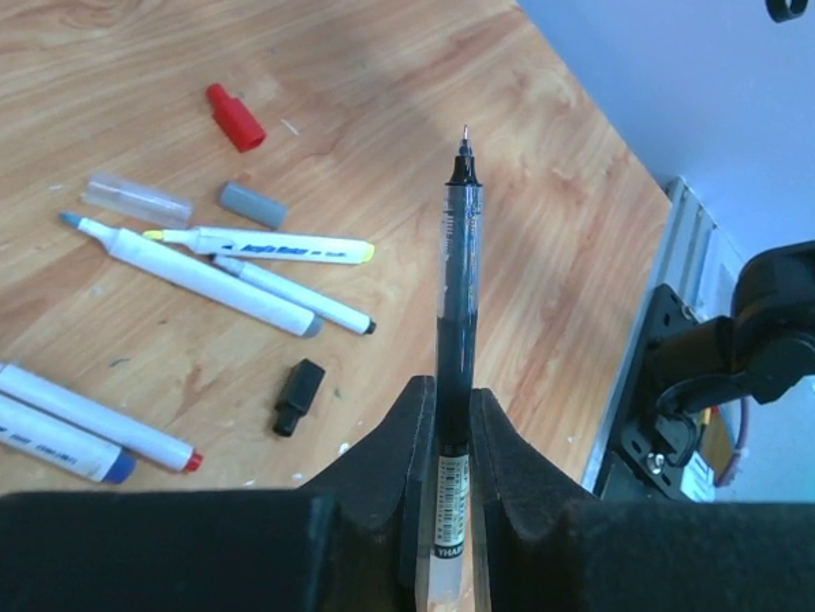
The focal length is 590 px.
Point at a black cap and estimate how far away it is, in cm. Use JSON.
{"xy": [299, 396], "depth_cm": 25.2}
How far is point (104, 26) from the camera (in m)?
0.272
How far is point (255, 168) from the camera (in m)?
0.297
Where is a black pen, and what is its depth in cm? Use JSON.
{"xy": [456, 291], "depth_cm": 13.5}
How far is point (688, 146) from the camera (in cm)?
66.2
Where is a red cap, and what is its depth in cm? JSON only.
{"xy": [235, 118], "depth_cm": 28.8}
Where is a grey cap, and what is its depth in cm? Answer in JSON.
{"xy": [253, 204], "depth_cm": 27.8}
